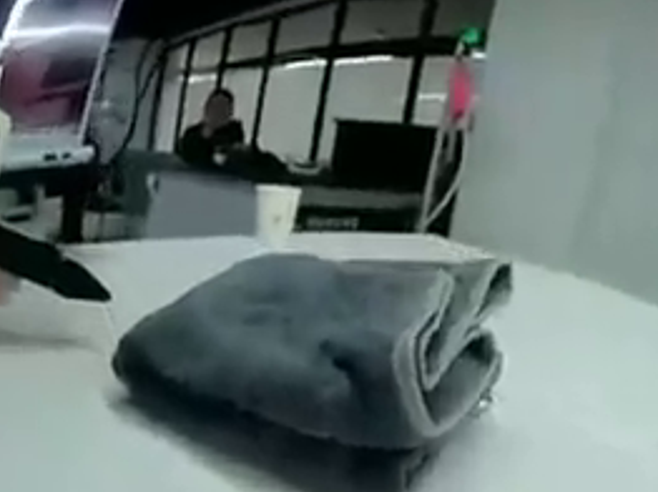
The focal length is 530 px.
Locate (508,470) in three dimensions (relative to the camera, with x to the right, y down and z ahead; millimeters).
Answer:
(92, 116, 246)

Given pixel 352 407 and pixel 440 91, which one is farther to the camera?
pixel 440 91

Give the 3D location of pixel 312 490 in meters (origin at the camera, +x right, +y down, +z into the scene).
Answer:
(-0.010, 0.108, 0.221)

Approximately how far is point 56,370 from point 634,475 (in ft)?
1.21

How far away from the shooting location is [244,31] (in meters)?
5.20

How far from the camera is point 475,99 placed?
8.813 feet

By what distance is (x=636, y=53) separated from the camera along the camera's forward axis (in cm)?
216.7

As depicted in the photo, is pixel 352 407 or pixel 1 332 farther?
pixel 1 332

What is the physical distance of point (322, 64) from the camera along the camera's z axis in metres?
4.46

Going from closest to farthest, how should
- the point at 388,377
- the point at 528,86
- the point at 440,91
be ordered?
the point at 388,377 < the point at 528,86 < the point at 440,91

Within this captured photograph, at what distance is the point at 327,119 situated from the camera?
440.3 cm

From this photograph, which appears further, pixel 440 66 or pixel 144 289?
pixel 440 66

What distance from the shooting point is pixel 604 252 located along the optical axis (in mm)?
2304

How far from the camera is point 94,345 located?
36.6 centimetres

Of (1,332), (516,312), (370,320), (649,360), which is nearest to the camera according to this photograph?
(370,320)

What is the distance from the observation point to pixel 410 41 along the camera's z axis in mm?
3827

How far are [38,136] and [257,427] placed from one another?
485 millimetres

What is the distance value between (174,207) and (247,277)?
249.8 centimetres

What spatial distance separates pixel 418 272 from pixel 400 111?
3790mm

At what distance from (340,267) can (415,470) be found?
0.13m

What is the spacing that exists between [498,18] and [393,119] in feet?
4.69

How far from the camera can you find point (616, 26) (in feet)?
7.25

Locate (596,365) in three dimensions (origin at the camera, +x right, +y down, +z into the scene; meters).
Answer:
(0.240, 0.102, 0.428)
